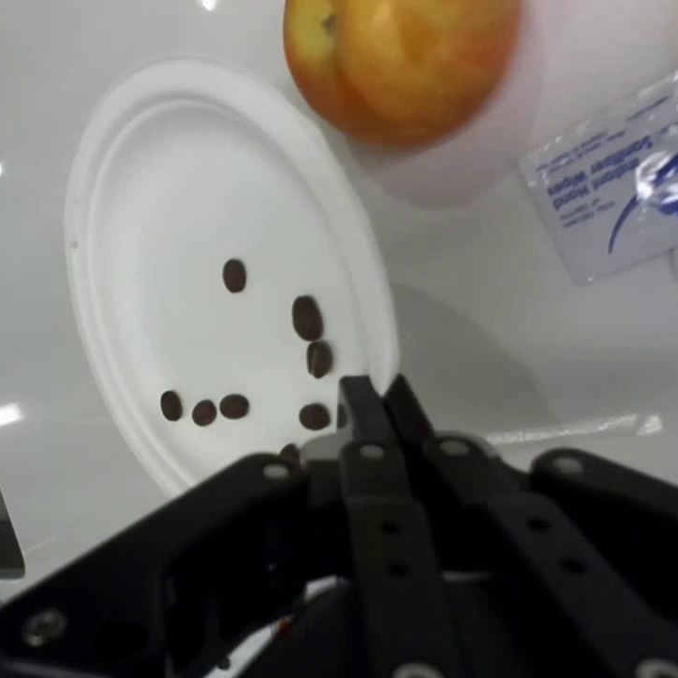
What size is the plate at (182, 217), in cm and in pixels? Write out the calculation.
Real span ≈ 11.5 cm
Opposite edges: (139, 70), (289, 443)
Apparent span = √((289 − 139)² + (443 − 70)²) = 402 px
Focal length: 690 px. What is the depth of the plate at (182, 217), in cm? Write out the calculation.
Distance = focal length × real span / apparent span = 690 × 11.5 / 402 = 19.7 cm
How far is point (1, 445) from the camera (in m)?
0.528
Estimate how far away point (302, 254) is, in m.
0.186
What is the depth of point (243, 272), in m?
0.203
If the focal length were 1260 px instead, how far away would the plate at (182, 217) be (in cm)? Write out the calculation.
Distance = focal length × real span / apparent span = 1260 × 11.5 / 402 = 36.0 cm
